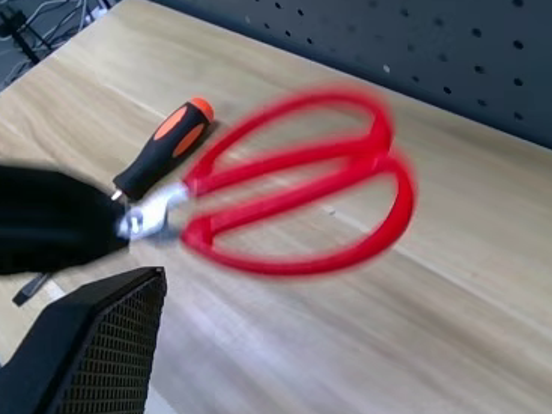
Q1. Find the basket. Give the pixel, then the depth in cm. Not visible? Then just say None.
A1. None

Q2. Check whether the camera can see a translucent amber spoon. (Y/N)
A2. N

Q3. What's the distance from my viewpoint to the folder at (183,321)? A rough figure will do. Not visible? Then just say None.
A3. None

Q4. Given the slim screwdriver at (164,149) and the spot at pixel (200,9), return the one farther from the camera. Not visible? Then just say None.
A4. The spot at pixel (200,9)

